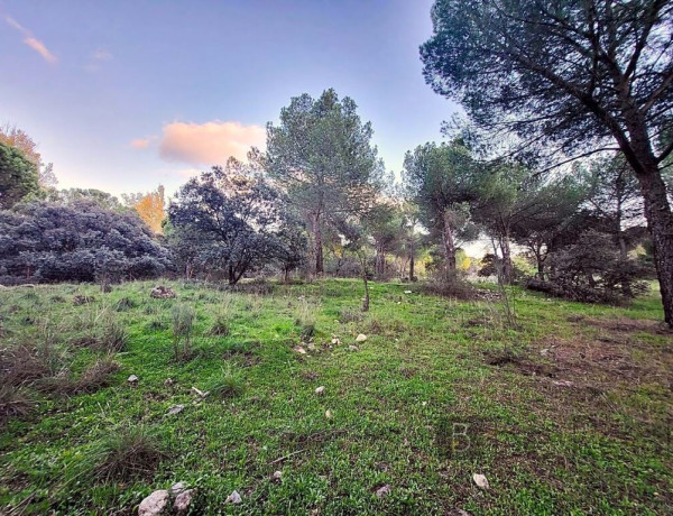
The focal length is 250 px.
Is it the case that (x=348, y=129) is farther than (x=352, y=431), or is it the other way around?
(x=348, y=129)

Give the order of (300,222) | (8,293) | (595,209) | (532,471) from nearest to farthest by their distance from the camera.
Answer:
1. (532,471)
2. (8,293)
3. (300,222)
4. (595,209)

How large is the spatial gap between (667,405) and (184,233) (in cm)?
1101

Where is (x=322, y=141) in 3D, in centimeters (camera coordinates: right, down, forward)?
(-59, -487, 1053)

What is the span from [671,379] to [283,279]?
395 inches

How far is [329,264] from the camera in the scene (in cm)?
1850

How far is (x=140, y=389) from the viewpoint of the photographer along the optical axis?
2094mm

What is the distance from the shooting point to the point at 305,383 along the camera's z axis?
2373mm

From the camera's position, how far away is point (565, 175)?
8039 millimetres

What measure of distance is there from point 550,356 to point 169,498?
3.92 m

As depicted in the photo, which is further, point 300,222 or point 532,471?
point 300,222

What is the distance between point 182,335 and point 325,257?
16656mm

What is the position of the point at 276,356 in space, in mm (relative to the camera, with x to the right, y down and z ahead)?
(-692, 1132, 2896)

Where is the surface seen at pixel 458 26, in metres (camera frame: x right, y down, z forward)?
(2.22, -4.22, 4.58)

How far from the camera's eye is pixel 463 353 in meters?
3.14

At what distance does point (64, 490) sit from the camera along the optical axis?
115 cm

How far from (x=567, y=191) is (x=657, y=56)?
326 inches

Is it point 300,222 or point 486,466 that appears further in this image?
point 300,222

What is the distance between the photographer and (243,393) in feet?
7.04

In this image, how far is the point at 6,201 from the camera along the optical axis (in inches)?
560

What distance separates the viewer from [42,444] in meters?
1.45

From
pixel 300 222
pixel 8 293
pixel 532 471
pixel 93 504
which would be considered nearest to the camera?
pixel 93 504

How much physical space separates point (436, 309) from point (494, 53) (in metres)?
5.09
